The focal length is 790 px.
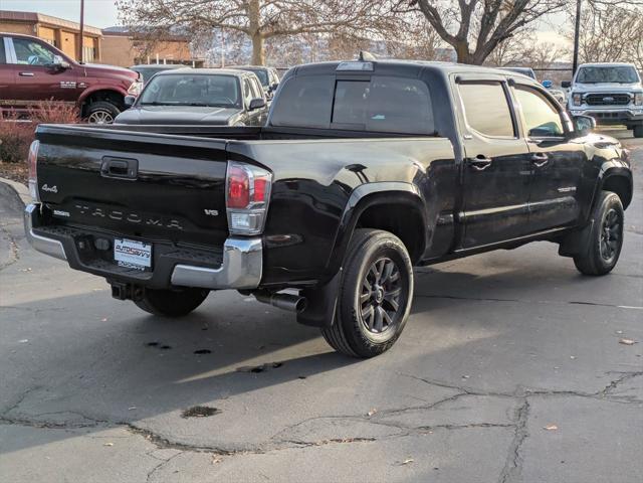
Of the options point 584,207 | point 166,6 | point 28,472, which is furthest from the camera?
point 166,6

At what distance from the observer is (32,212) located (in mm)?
5188

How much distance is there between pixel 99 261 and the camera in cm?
491

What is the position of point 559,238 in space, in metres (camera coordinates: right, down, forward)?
(2.25, -0.02, 7.43)

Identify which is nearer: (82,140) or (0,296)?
(82,140)

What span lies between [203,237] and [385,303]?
1481mm

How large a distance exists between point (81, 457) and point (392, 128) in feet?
10.9

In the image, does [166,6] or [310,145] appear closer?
[310,145]

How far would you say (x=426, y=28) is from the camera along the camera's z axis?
3338cm

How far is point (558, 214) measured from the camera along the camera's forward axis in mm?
6836

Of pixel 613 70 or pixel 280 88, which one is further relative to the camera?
pixel 613 70

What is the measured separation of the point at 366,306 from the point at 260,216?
3.97 ft

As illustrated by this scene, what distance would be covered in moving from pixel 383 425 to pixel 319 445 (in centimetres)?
42

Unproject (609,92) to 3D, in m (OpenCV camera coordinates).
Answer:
(8.50, -4.41, 23.23)

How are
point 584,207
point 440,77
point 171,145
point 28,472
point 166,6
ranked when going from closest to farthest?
point 28,472 → point 171,145 → point 440,77 → point 584,207 → point 166,6

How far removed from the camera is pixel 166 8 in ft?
106

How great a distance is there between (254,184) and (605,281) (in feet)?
14.7

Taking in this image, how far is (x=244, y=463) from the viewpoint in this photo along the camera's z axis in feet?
12.2

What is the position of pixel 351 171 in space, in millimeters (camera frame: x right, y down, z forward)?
(181, -425, 4793)

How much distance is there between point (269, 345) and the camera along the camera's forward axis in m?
5.51

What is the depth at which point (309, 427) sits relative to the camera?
163 inches

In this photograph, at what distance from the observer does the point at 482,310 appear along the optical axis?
6.41 metres

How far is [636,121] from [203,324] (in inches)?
814
